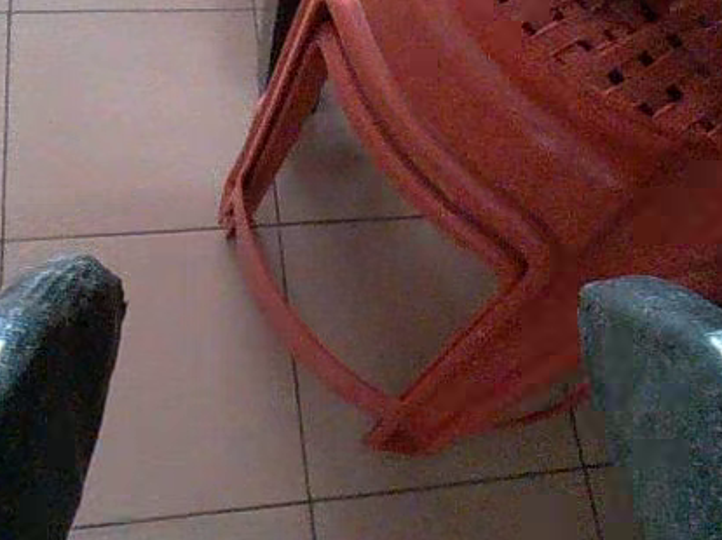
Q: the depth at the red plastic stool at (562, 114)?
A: 30.2cm.
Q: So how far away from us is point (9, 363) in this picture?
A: 6.8cm.
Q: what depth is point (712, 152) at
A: 29.3cm.
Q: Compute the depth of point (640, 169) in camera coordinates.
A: 30.1cm.
